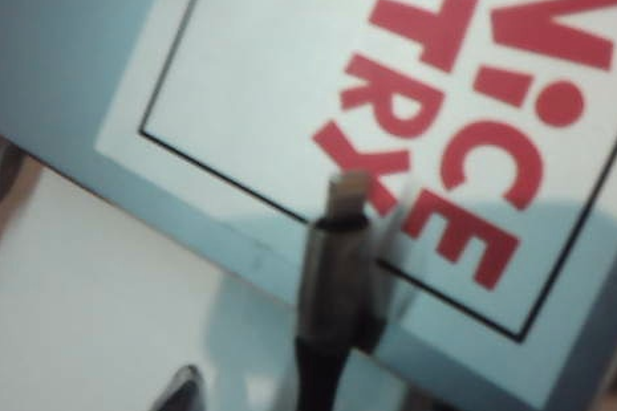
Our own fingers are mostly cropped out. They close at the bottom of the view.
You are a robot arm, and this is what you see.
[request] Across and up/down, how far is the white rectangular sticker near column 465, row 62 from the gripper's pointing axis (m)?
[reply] right 0.02 meters, up 0.05 meters
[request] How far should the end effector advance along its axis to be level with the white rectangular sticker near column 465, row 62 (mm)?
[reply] 21 millimeters
